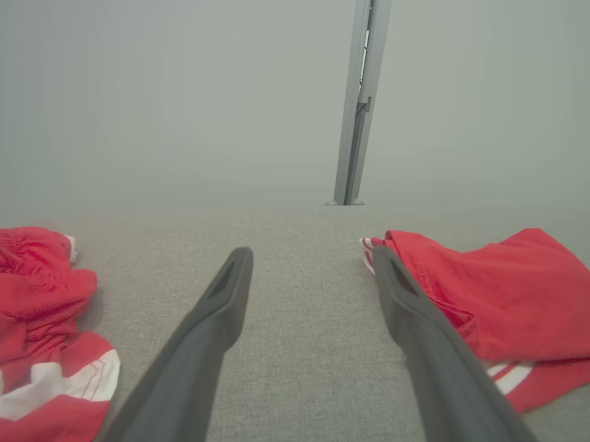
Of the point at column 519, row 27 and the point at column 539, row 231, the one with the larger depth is the point at column 519, row 27.
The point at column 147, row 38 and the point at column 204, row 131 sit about 198 millimeters from each other.
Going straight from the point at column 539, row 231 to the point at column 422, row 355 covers 325 millimeters.
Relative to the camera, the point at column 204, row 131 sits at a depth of 704 millimeters.
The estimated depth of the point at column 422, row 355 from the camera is 64 millimeters.
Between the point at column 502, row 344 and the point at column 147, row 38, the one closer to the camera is the point at column 502, row 344.
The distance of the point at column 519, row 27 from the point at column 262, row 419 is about 897 millimeters.
